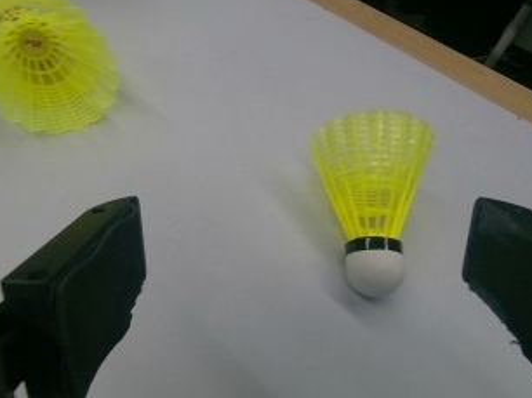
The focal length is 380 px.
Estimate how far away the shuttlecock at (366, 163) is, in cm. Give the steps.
Actual size ~ 6.9 cm
Endpoints: (346, 257), (378, 111)
Size in pixels = sqrt((378 - 346)**2 + (257 - 111)**2) = 149 px
Depth = focal length * actual size / size in pixels = 380 * 6.9 / 149 = 17.6 cm
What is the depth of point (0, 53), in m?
0.20
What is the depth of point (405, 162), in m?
0.18
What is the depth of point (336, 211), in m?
0.19
